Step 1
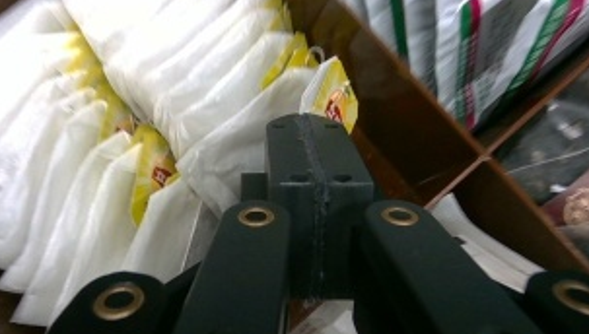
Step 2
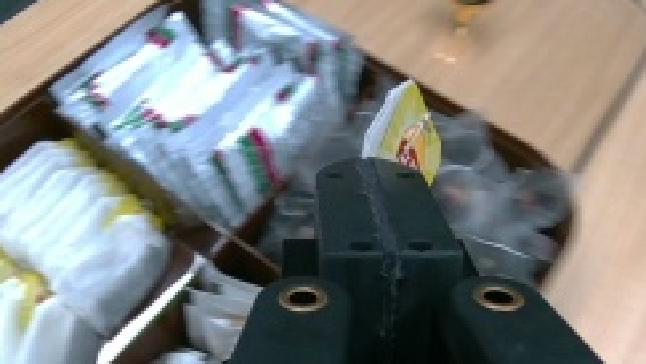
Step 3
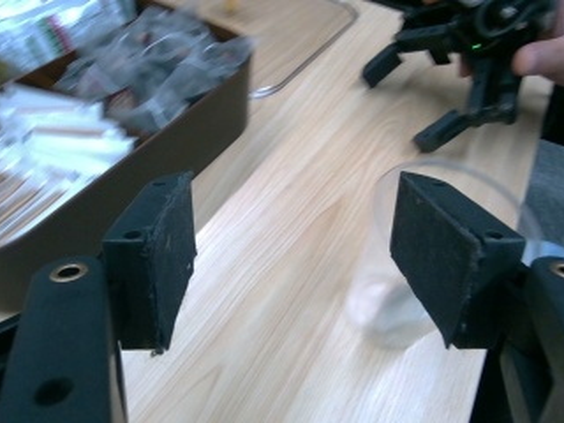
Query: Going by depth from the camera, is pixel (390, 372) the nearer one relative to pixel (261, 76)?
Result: Yes.
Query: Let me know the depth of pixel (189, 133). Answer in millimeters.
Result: ~249 mm.
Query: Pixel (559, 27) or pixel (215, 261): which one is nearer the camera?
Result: Pixel (215, 261).
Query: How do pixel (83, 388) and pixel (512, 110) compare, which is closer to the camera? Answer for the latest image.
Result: Pixel (83, 388).
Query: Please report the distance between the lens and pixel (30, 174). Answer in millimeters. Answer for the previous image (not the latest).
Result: ~288 mm.
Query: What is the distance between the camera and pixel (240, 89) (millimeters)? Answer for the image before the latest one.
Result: ~299 mm.
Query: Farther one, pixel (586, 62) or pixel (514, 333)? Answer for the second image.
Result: Pixel (586, 62).
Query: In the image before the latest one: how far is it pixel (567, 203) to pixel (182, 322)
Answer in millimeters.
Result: ~188 mm.
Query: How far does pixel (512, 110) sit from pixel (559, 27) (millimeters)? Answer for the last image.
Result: ~70 mm.
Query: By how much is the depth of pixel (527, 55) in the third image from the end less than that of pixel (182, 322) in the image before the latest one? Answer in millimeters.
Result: 133 mm.
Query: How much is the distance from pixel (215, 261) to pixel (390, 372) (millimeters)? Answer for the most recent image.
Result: ~122 mm.
